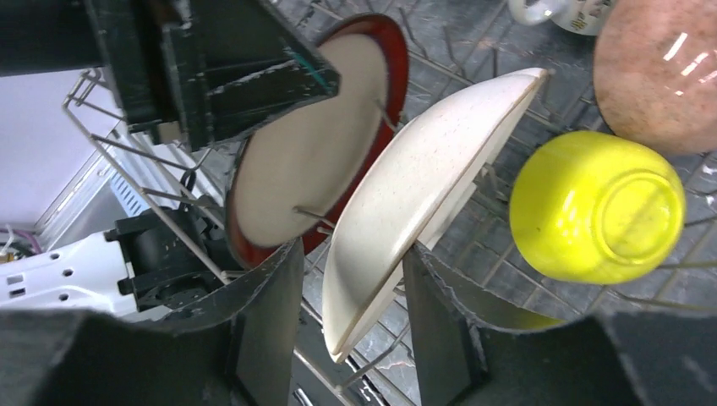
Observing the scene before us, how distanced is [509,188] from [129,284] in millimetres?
342

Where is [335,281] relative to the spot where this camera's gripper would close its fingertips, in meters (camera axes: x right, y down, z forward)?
(-0.008, 0.017, 0.011)

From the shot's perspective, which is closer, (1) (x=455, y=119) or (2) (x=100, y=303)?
(1) (x=455, y=119)

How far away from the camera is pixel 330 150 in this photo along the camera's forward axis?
11.35 inches

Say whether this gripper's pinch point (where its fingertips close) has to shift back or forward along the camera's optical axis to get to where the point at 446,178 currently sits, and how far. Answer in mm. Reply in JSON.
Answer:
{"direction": "back", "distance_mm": 19}

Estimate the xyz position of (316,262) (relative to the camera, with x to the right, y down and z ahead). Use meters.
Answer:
(-0.045, 0.065, 0.407)

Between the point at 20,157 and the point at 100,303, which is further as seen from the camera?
the point at 20,157

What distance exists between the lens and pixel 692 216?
0.995 ft

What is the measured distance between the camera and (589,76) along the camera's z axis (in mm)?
348

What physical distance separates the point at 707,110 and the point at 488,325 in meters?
0.255

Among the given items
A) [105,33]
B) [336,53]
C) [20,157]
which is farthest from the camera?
[20,157]

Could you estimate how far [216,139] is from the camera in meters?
0.148

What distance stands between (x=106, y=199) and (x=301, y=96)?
19.77 inches

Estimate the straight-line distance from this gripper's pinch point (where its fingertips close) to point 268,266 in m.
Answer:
0.047

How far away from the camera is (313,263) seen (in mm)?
409

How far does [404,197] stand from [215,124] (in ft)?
0.267

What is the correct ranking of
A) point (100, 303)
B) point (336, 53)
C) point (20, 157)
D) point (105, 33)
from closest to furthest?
point (105, 33)
point (336, 53)
point (100, 303)
point (20, 157)

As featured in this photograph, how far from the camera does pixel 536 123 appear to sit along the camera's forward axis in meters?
0.356

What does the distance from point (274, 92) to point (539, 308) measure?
0.977 ft

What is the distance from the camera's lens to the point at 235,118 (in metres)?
0.154

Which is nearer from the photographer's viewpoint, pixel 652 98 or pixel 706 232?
pixel 652 98

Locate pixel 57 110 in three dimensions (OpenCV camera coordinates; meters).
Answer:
(-0.399, -0.125, 0.484)

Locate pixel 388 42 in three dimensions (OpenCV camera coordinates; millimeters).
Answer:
(22, -113, 256)

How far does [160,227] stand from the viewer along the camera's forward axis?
31.4cm

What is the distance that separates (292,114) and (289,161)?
1.41 inches

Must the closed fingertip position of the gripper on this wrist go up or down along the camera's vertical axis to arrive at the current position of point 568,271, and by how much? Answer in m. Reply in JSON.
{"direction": "down", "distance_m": 0.028}

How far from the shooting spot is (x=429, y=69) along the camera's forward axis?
402 millimetres
